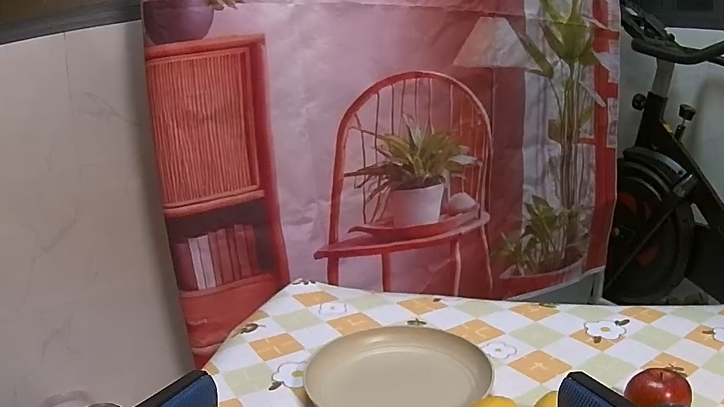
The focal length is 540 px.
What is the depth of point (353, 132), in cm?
103.9
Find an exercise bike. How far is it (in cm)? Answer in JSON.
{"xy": [658, 247], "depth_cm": 150.1}
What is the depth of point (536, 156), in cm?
132.1
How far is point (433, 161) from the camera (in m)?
1.158
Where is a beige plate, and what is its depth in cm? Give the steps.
Position in the image: (390, 381)
Opposite edges: (304, 385), (492, 376)
Apparent size = sqrt((492 - 304)^2 + (385 - 376)^2) = 188 px
Actual size ≈ 19.5 cm
Distance from the camera = focal length * actual size / apparent size = 540 * 19.5 / 188 = 56.0 cm
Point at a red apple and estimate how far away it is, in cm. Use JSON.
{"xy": [651, 388], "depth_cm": 43.6}
